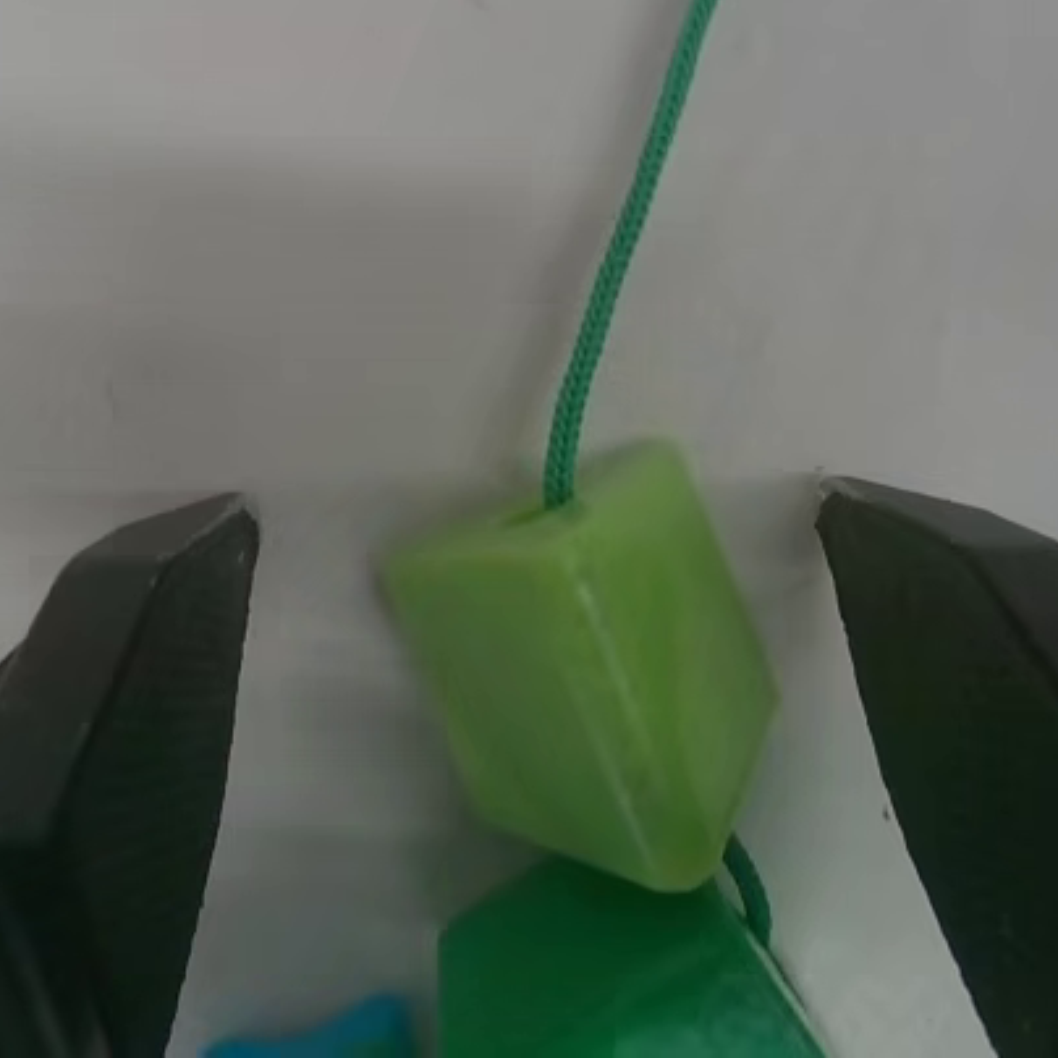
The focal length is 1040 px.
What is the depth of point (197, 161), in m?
0.098
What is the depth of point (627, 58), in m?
0.098
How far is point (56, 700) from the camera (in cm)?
6.3
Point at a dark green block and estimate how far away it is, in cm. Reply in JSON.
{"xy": [619, 991], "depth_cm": 8.1}
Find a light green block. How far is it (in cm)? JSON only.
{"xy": [577, 653], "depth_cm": 7.8}
